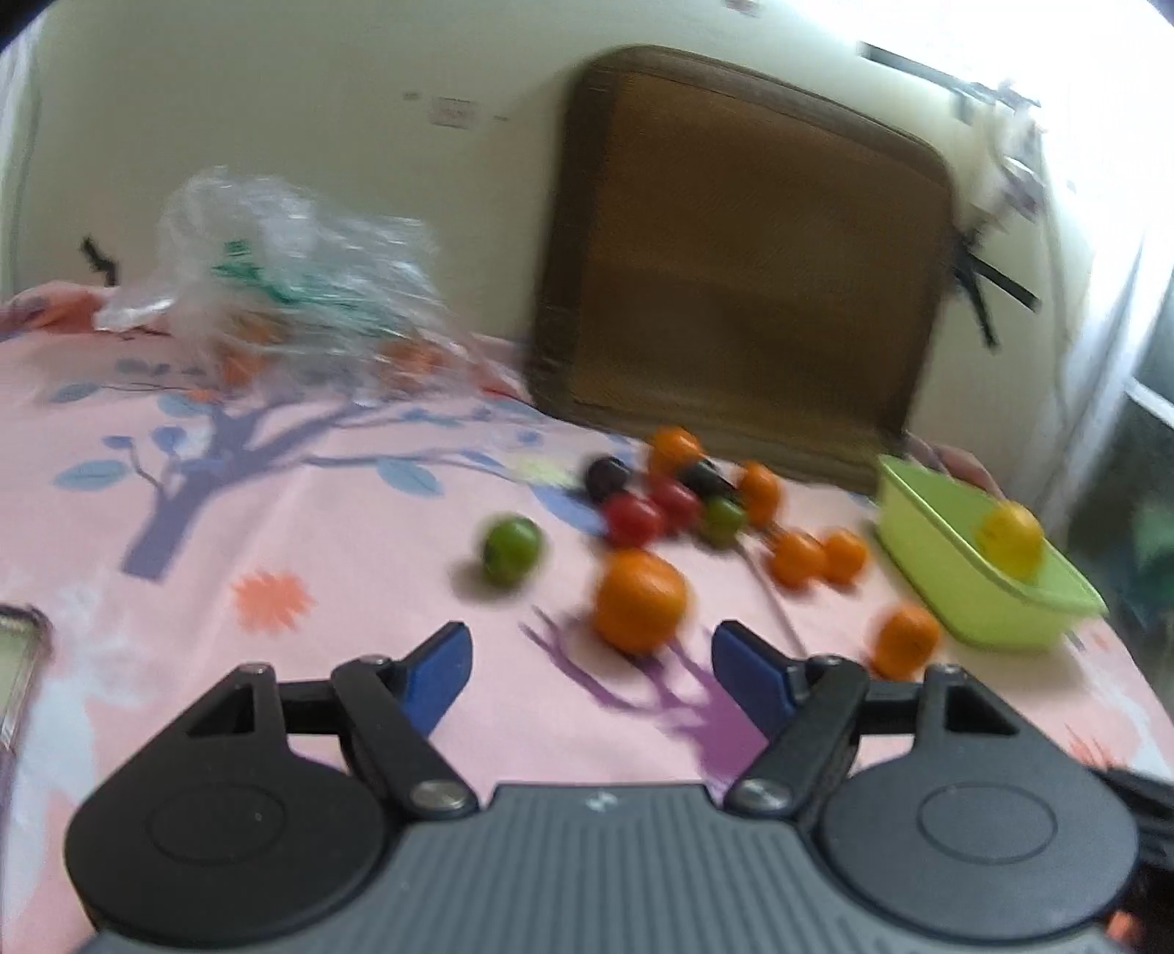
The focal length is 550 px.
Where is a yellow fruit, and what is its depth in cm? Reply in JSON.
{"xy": [1009, 538], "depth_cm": 32.8}
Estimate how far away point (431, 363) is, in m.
0.365
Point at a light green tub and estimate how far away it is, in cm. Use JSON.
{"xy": [931, 514], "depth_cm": 29.1}
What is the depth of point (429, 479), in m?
0.271
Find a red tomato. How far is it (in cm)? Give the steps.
Pixel: (633, 521)
Endpoints: (604, 519), (664, 519)
Size in pixels = 664 − 604 = 60 px
Physical size ≈ 2.9 cm
Distance = focal length × physical size / size in pixels = 550 × 2.9 / 60 = 26.6 cm
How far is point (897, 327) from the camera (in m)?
0.447
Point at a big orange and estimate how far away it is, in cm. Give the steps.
Pixel: (642, 597)
Endpoints: (622, 651), (657, 557)
Size in pixels = √((657 − 622)² + (651 − 557)²) = 100 px
Physical size ≈ 3.8 cm
Distance = focal length × physical size / size in pixels = 550 × 3.8 / 100 = 20.9 cm
